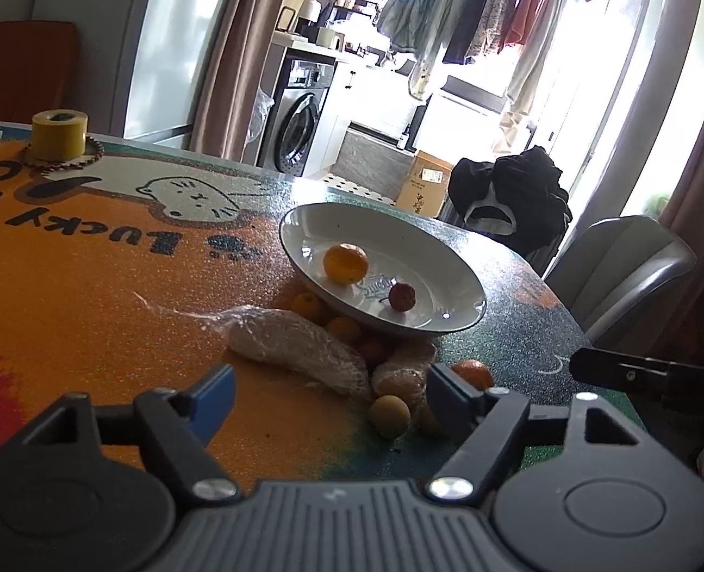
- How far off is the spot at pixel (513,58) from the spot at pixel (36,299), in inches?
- Around 100.8 in
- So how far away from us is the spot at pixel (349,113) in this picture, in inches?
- Around 104.3 in
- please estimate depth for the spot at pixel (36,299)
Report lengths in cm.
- Around 22.5 cm
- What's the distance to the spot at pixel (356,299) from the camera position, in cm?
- Around 35.7 cm
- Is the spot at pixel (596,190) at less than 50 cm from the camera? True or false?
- False
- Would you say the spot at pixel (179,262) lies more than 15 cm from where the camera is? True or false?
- True
